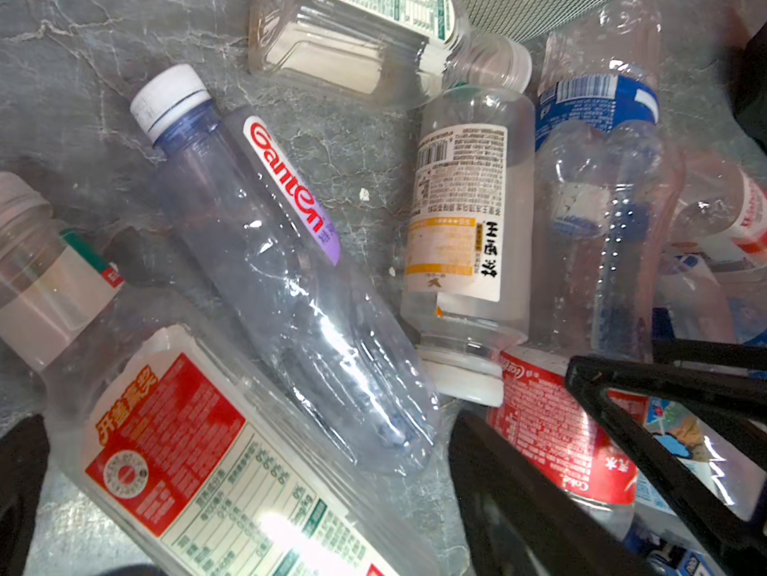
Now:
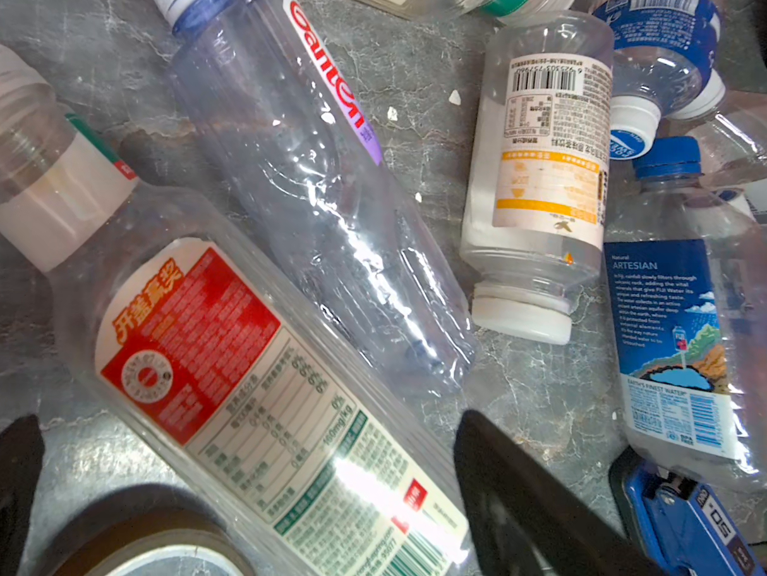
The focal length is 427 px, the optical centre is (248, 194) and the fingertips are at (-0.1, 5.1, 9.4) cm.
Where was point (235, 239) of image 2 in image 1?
[205, 340]
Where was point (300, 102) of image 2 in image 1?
[261, 210]
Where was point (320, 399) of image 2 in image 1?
[282, 490]
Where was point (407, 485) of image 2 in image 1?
[366, 569]
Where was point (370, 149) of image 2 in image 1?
[326, 247]
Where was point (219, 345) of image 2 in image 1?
[190, 444]
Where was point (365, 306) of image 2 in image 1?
[333, 385]
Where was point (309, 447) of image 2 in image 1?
[273, 536]
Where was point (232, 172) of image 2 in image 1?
[207, 266]
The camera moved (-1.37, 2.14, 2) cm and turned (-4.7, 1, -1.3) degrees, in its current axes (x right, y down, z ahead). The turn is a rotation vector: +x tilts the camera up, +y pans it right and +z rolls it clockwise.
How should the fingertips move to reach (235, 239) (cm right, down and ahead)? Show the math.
In image 1: (205, 340)
Lens distortion: small, but non-square pixels can throw off triangulation
Depth by eye ≈ 12.5 cm
Right of the camera = (x − centre x) × depth / focal length = (235 − 248) × 12.5 / 427 = -0.4 cm
Down from the camera = (y − centre y) × depth / focal length = (239 − 194) × 12.5 / 427 = 1.3 cm
Offset = (right, down, depth) − fingertips = (-0.4, 1.3, 12.5) − (-0.1, 5.1, 9.4) = (-0.3, -3.8, 3.1) cm
Would the fingertips close on that exact spot? no
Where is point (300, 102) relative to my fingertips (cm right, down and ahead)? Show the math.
In image 1: (261, 210)
Lens distortion: small, but non-square pixels can throw off triangulation
Depth by eye ≈ 14.5 cm
Right of the camera ≈ 1.8 cm
Down from the camera ≈ -2.9 cm
Offset = (right, down, depth) − fingertips = (1.8, -2.9, 14.5) − (-0.1, 5.1, 9.4) = (1.9, -8.0, 5.1) cm
Would the fingertips close on that exact spot? no
